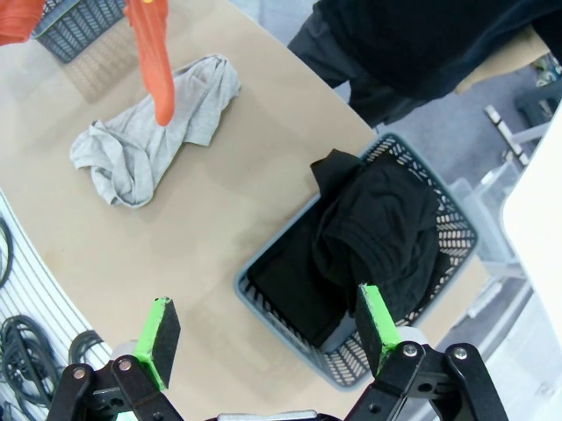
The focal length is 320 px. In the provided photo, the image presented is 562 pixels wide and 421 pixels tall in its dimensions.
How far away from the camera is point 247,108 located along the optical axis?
51.9cm

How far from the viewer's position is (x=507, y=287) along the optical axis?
149.1 centimetres

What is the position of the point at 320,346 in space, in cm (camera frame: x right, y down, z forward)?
(5.9, 18.9, 44.7)

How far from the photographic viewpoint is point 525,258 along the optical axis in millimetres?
559

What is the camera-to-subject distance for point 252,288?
40.5 cm

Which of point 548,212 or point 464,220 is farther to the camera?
point 548,212

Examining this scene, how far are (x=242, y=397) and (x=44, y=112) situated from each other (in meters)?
0.655

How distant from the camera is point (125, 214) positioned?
1.603ft

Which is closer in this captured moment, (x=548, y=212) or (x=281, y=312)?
(x=281, y=312)

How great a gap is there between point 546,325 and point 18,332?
84.59 inches

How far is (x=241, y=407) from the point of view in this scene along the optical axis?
481 mm

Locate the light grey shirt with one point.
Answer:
(153, 132)

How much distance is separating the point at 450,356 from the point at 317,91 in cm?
52.2

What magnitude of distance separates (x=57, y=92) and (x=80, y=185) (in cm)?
21.4

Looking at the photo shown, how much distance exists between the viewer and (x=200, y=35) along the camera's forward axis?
52.2 centimetres

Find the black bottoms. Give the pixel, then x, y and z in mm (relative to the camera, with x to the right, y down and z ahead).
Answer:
(378, 224), at (111, 7, 355)

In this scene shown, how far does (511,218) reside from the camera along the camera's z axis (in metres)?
0.562

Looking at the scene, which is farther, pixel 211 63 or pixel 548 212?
pixel 548 212

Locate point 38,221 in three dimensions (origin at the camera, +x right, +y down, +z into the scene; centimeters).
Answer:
(-44.9, 0.5, 47.1)
